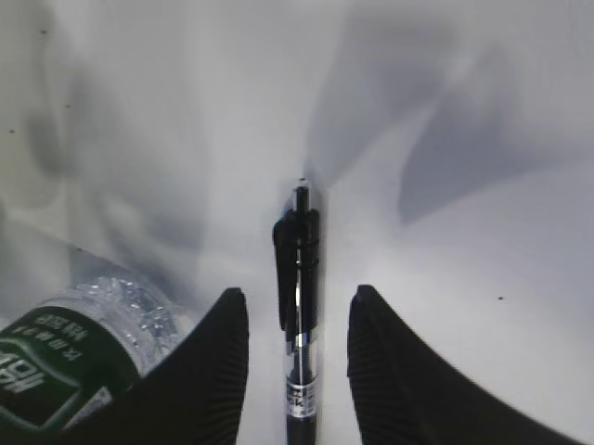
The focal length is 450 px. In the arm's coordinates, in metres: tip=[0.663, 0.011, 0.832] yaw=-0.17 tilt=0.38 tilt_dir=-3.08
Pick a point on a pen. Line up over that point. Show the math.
Pen: at (298, 246)
Spot straight below the gripper: (331, 231)
Offset right in the picture: about -0.009 m
Offset up in the picture: about -0.003 m
Picture right, in the arm's axes = (cos(yaw), sin(yaw)) = (cos(-0.17), sin(-0.17)) = (0.986, -0.169)
Picture up, in the arm's axes = (-sin(yaw), cos(yaw)) = (0.169, 0.986)
Move = offset right * picture right + offset up * picture up = -0.009 * (0.986, -0.169) + (-0.003) * (0.169, 0.986) = (-0.009, -0.001) m
Goal = tip + move = (0.663, 0.011) + (-0.009, -0.001) = (0.654, 0.010) m
Distance to move = sqrt((-0.009)^2 + (-0.001)^2) = 0.009 m
Lined up already (within 0.02 m)? 0.009 < 0.02, so yes
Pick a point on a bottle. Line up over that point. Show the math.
Bottle: at (65, 362)
Spot straight below the gripper: (331, 231)
Offset right in the picture: about -0.072 m
Offset up in the picture: about -0.035 m
Picture right, in the arm's axes = (cos(yaw), sin(yaw)) = (cos(-0.17), sin(-0.17)) = (0.986, -0.169)
Picture up, in the arm's axes = (-sin(yaw), cos(yaw)) = (0.169, 0.986)
Move = offset right * picture right + offset up * picture up = -0.072 * (0.986, -0.169) + (-0.035) * (0.169, 0.986) = (-0.077, -0.022) m
Goal = tip + move = (0.663, 0.011) + (-0.077, -0.022) = (0.586, -0.011) m
Distance to move = sqrt((-0.077)^2 + (-0.022)^2) = 0.080 m
Lined up already (within 0.02 m)? 0.080 >= 0.02, so no
